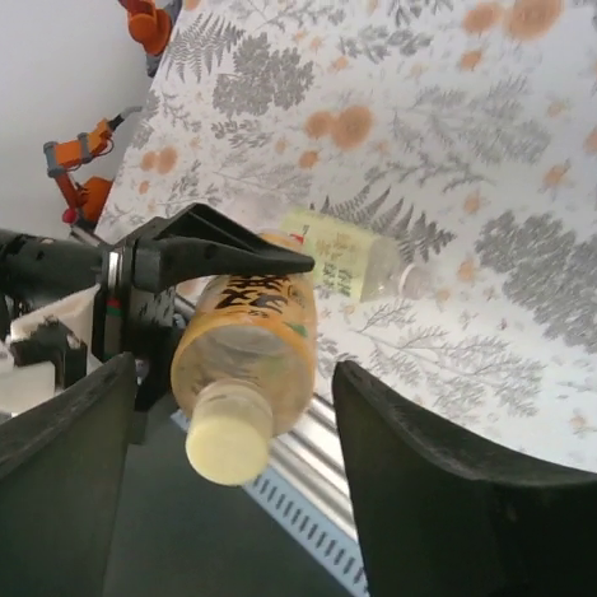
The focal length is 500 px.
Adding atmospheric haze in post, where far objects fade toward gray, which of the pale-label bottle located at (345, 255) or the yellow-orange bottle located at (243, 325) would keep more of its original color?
The yellow-orange bottle

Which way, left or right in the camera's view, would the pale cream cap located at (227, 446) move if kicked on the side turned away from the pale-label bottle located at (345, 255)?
Right

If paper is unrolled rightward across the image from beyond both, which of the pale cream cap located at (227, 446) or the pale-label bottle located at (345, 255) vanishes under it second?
The pale-label bottle

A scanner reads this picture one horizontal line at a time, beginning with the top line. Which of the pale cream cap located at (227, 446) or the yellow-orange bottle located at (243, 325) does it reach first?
The yellow-orange bottle

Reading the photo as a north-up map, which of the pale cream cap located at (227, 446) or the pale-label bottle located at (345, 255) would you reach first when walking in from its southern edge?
The pale cream cap

